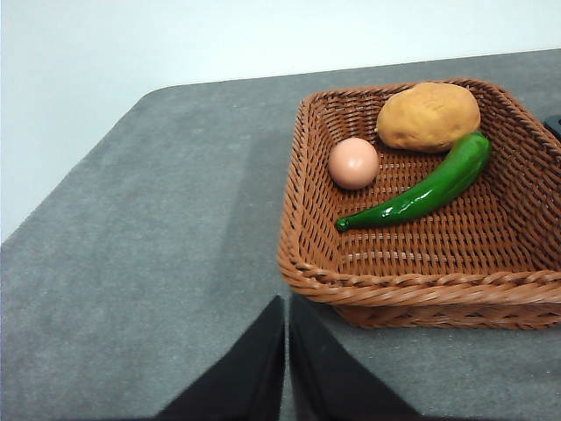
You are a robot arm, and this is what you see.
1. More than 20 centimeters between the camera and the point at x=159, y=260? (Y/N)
Y
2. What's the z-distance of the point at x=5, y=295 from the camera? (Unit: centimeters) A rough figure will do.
31
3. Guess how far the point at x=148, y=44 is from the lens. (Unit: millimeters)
689
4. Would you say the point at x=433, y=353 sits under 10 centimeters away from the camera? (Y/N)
N
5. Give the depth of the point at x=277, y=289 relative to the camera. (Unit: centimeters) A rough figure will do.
28
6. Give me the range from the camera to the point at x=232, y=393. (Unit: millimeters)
73
